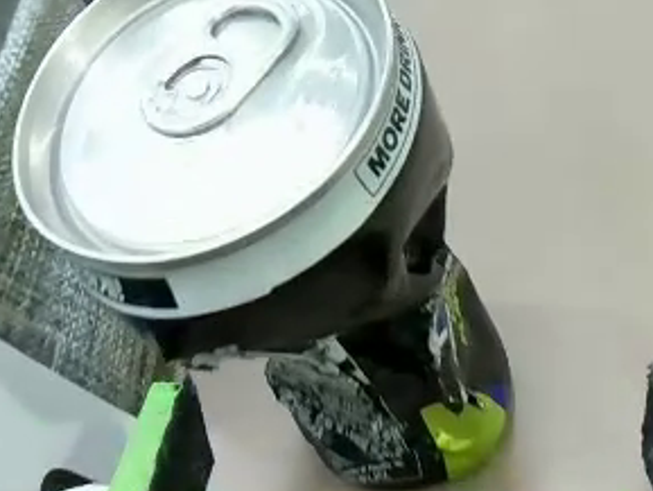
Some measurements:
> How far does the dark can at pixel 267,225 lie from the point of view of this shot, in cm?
9.5 centimetres.
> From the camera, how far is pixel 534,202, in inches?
9.1 inches.
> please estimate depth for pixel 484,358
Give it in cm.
17.7 centimetres.
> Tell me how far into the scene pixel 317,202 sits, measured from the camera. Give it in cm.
9.6 centimetres.
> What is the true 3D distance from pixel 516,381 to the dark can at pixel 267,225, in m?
0.128 metres.
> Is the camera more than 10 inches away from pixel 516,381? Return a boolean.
False
